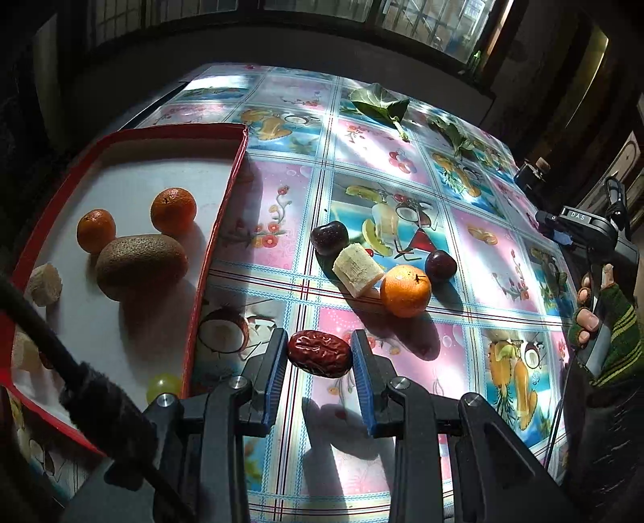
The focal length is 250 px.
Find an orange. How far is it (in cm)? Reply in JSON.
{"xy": [405, 291], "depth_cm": 14.9}
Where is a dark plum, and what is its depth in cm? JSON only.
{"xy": [329, 237], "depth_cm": 17.0}
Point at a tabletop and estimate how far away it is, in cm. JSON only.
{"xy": [403, 153], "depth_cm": 29.6}
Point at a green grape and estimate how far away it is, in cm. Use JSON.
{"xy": [163, 386], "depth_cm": 9.9}
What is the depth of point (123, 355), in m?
0.114
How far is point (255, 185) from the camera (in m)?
0.211
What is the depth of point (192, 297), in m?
0.146
